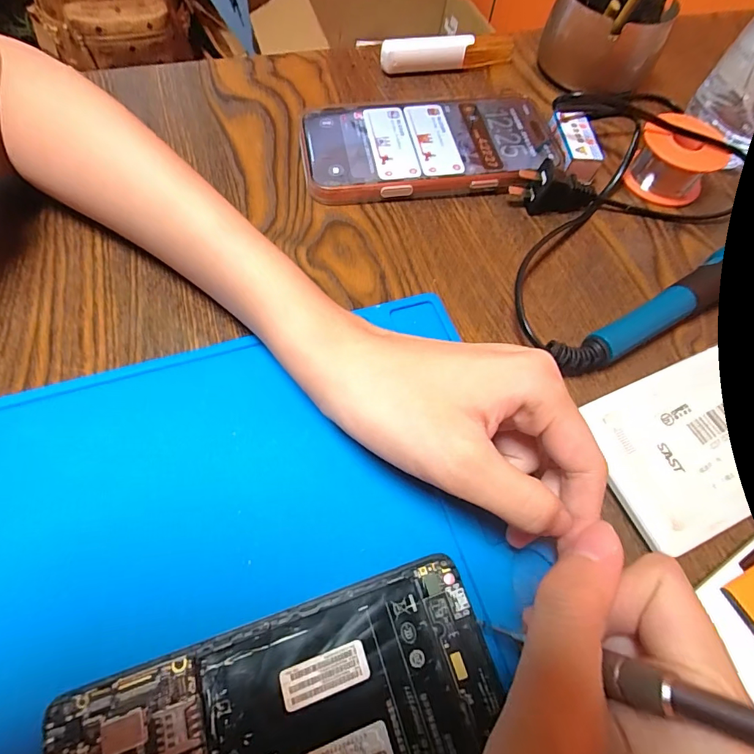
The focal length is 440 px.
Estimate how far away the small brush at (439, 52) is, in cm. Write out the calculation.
Edge pixels: (380, 58), (513, 48)
Actual size across the line of sight ≈ 10.1 cm
Size in the image = √((513 - 380)² + (58 - 48)²) = 133 px
Depth = focal length × actual size / size in the image = 440 × 10.1 / 133 = 33.4 cm
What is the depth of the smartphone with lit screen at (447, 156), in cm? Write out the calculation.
Edge pixels: (302, 158), (554, 140)
Actual size across the line of sight ≈ 16.6 cm
Size in the image = √((554 - 302)² + (158 - 140)²) = 253 px
Depth = focal length × actual size / size in the image = 440 × 16.6 / 253 = 28.9 cm
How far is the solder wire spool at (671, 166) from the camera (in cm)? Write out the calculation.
Edge pixels: (698, 118), (655, 205)
Actual size across the line of sight ≈ 6.4 cm
Size in the image = √((698 - 655)² + (205 - 118)²) = 97 px
Depth = focal length × actual size / size in the image = 440 × 6.4 / 97 = 29.0 cm
